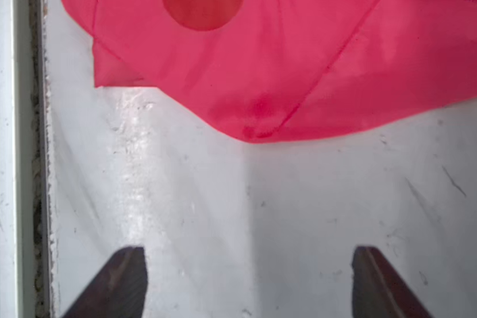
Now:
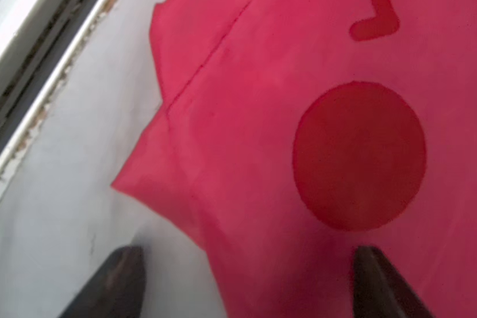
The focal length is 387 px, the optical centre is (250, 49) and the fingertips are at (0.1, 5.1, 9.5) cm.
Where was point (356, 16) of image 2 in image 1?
out of view
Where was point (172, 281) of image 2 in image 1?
[154, 113]
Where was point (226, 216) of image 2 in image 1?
[155, 62]
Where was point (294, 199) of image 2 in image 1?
[182, 28]
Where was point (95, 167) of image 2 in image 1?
[86, 87]
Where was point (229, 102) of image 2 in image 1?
[121, 9]
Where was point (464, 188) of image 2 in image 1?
out of view
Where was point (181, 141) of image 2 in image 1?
[112, 44]
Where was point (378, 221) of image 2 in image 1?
[236, 7]
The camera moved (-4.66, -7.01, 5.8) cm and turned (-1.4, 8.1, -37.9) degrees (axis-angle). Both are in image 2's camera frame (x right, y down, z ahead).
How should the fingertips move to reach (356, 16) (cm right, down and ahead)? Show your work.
In image 1: out of view, so can't triangulate
Depth ≈ 10.6 cm
Right of the camera = (x - centre x) × depth / focal length = (356 - 250) × 10.6 / 387 = 2.9 cm
Down from the camera = (y - centre y) × depth / focal length = (16 - 49) × 10.6 / 387 = -0.9 cm
From the fingertips = (right, down, depth) - fingertips = (2.9, -0.9, 10.6) - (0.1, 5.1, 9.5) = (2.8, -6.0, 1.1) cm
Would the fingertips close on that exact spot? no
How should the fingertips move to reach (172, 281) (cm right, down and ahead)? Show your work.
In image 1: (154, 113)
Lens distortion: small
Corrected for the turn = (154, 113) rotated by (1.4, -8.1, 37.9) degrees = (80, 13)
Shift in y = 13 - 281 = -268 px
Pixels from centre = 13 - 49 = -36 px
Depth = (focal length × move down - pixels from centre × move ahead) / shift = (387 × (-7.01) - (-36) × 5.8) / (-268) = (-2712.87 - (-208.8)) / (-268) = -2504.07 / (-268) = 9.3 cm
Right of the camera ≈ -1.9 cm
Down from the camera ≈ 5.2 cm
From the fingertips = (right, down, depth) - fingertips = (-1.9, 5.2, 9.3) - (0.1, 5.1, 9.5) = (-2.0, 0.1, -0.2) cm
Would the fingertips close on that exact spot? yes
